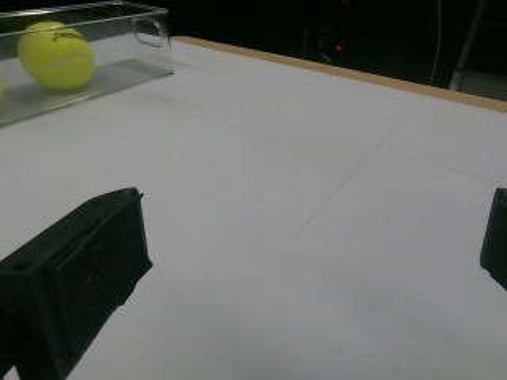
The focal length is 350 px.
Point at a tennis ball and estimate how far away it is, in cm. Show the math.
Pixel: (54, 53)
Opposite edges: (43, 82), (69, 28)
Apparent size = sqrt((69 - 43)^2 + (82 - 28)^2) = 60 px
Actual size ≈ 5.5 cm
Depth = focal length * actual size / apparent size = 350 * 5.5 / 60 = 32.1 cm
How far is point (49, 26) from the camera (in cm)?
33.8
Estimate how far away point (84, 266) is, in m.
0.06
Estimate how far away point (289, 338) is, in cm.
15.0
